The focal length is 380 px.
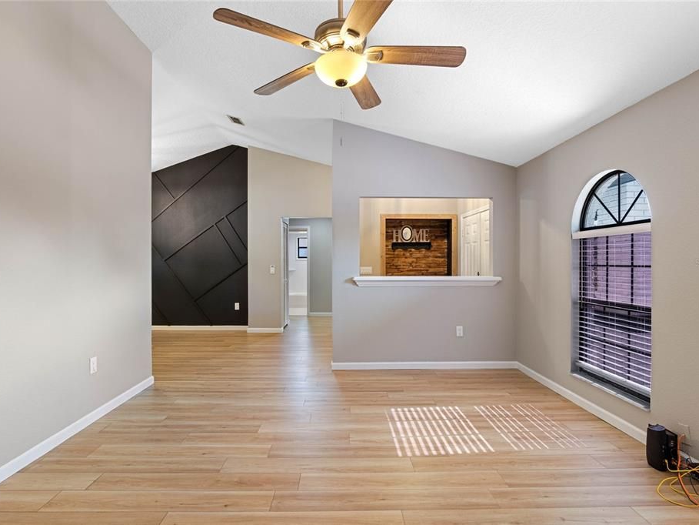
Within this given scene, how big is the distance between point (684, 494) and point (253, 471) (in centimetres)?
222

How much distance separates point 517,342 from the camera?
4271 millimetres

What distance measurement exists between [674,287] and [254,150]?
5.97m

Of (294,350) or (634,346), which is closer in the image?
(634,346)

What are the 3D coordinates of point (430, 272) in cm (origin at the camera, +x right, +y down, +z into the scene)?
(150, 20, 713)

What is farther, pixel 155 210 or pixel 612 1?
pixel 155 210

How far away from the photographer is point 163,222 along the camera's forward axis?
6903 millimetres

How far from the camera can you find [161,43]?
341 centimetres

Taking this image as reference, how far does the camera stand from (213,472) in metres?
2.12

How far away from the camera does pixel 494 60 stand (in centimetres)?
258

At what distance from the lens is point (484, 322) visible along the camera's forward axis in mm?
4291

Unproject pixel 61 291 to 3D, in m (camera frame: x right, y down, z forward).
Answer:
(-1.89, 0.19, 2.49)

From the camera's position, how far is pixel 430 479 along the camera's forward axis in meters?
2.07

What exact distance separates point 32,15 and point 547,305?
4435mm

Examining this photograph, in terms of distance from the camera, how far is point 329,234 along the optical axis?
8.65 m

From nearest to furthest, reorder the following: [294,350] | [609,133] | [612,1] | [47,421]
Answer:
[612,1] < [47,421] < [609,133] < [294,350]

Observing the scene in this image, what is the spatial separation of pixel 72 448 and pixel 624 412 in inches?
144

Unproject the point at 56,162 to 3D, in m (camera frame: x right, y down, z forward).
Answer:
(-1.89, -0.64, 2.44)

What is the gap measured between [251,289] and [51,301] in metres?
4.27

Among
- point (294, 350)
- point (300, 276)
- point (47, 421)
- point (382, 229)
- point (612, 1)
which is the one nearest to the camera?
point (612, 1)

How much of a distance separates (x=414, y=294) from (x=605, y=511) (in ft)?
8.61

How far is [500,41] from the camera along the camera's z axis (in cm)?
239

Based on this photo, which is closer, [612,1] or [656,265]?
[612,1]
